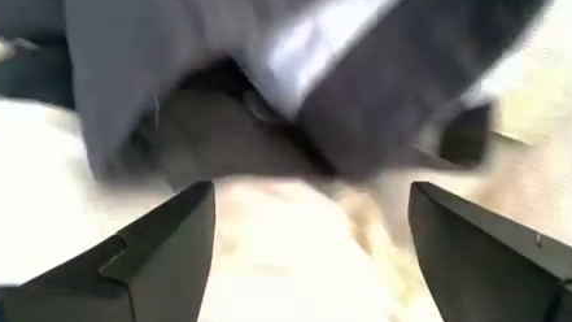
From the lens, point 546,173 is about 226 millimeters away.
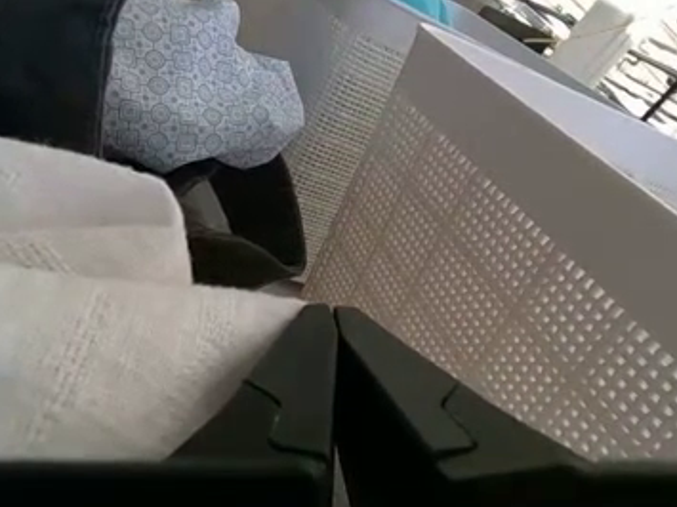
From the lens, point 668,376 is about 160 millimeters away.
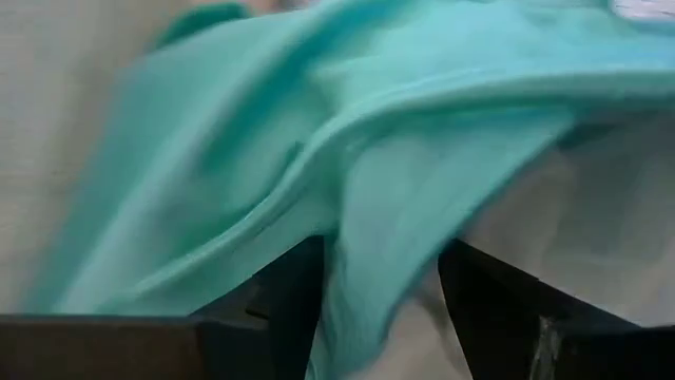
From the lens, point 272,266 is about 82 millimeters away.
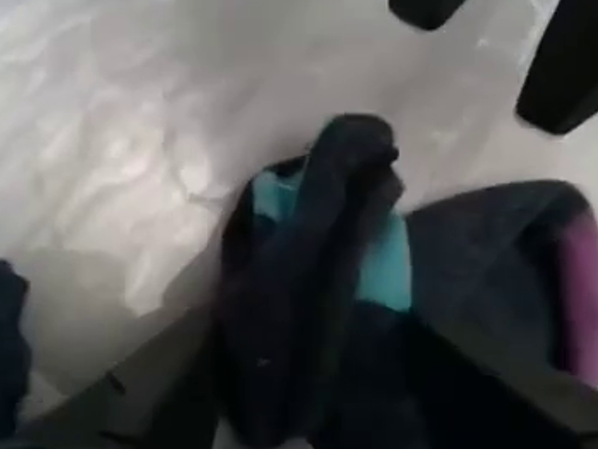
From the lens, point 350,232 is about 97 millimeters away.
